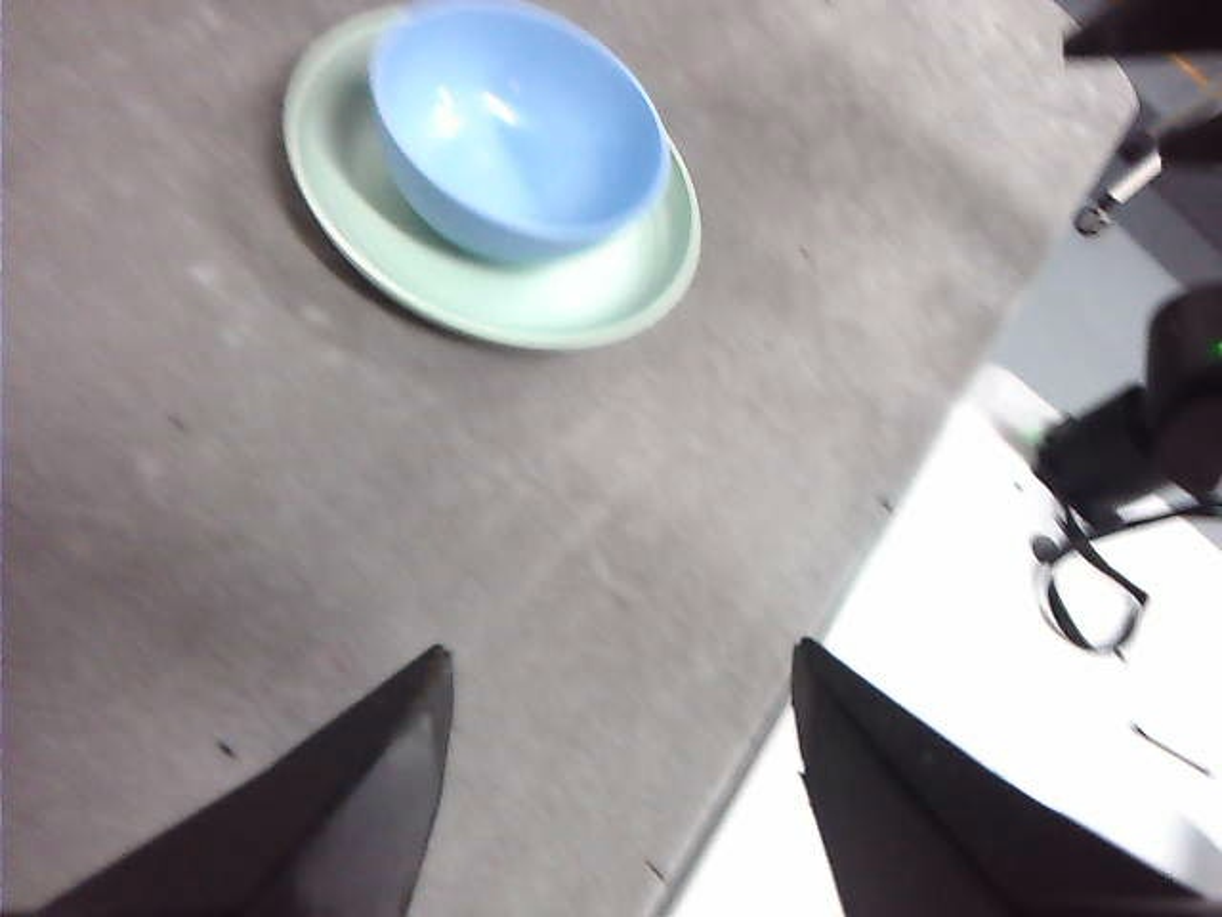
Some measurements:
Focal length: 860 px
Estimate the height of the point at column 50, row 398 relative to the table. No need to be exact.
0 in
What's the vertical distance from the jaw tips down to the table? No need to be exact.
8 in
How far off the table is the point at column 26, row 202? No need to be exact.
0 in
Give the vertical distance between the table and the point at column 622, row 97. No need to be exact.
2 in
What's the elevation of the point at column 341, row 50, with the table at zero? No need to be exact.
1 in
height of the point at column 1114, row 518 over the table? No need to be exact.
1 in
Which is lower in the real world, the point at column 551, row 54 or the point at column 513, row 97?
the point at column 513, row 97
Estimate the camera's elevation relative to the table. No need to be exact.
13 in
